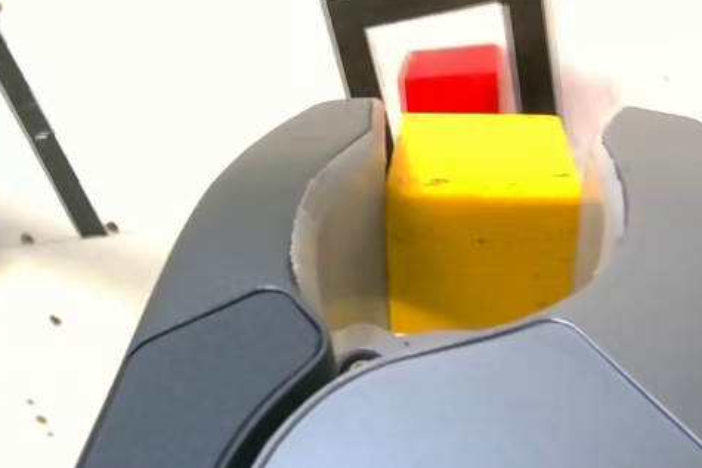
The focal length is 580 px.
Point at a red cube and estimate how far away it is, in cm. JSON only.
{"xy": [455, 80], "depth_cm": 22.8}
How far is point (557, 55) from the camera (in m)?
0.256
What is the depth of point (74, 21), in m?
0.288
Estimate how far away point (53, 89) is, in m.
0.308
